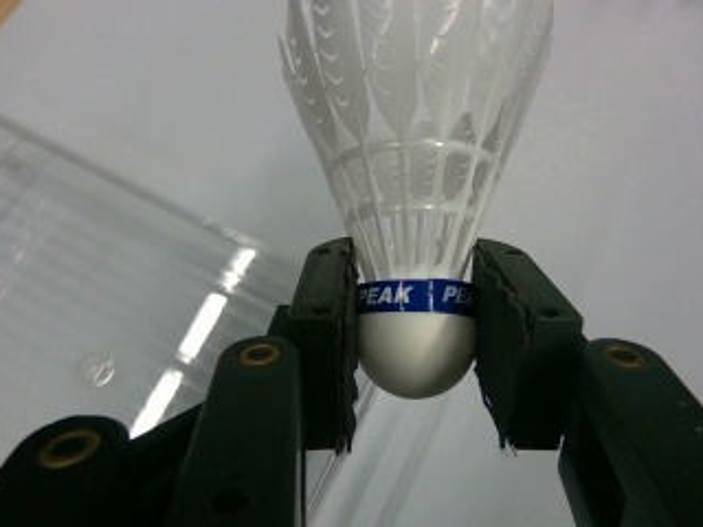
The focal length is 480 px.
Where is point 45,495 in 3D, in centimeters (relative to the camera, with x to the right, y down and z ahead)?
(-3.3, 2.5, 5.2)

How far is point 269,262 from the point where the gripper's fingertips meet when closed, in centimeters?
15.7

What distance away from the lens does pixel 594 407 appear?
2.53 inches

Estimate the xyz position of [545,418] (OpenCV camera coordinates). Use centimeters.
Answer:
(3.2, 2.6, 7.8)

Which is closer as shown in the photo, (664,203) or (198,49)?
(664,203)

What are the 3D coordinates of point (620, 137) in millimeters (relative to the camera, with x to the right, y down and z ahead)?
(162, -76, 278)

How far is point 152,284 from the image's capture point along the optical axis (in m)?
0.254

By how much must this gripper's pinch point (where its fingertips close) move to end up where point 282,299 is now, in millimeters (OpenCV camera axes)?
(-50, 13, 139)

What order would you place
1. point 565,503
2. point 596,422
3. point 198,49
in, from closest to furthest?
point 596,422 < point 565,503 < point 198,49

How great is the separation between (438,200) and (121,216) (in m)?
0.227

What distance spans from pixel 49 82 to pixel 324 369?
30.7 cm

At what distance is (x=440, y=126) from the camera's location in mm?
86

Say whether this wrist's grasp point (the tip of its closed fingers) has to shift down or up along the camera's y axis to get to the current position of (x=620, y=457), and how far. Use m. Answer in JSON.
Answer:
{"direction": "down", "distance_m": 0.017}

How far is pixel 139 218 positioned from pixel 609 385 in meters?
0.256

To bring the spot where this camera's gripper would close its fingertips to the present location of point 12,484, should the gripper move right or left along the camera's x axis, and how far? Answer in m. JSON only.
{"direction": "left", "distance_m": 0.052}

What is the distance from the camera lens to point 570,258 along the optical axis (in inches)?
10.12

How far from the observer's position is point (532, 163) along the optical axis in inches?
10.78

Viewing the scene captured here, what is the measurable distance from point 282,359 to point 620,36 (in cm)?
33.6

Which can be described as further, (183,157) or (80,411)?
(183,157)

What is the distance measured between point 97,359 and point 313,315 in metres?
0.209

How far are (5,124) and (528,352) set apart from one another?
12.83 inches

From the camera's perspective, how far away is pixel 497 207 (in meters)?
0.266

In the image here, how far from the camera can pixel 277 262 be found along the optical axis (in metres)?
0.258

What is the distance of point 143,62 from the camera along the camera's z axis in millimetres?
295

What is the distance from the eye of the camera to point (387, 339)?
91 millimetres

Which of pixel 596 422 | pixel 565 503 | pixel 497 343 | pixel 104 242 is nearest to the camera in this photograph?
pixel 596 422

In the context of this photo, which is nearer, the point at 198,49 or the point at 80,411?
the point at 80,411
